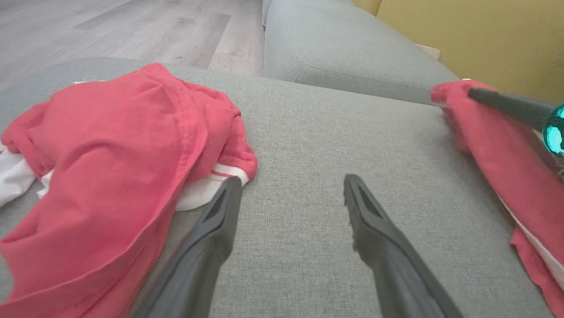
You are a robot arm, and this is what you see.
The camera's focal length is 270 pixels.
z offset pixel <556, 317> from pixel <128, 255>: 2 inches
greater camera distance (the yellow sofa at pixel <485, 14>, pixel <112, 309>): the yellow sofa at pixel <485, 14>
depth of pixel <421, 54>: 33 inches
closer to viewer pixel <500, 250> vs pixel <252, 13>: pixel <500, 250>
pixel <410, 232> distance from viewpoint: 8 inches
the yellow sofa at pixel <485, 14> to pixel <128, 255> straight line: 42 inches
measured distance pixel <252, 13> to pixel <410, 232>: 99 inches
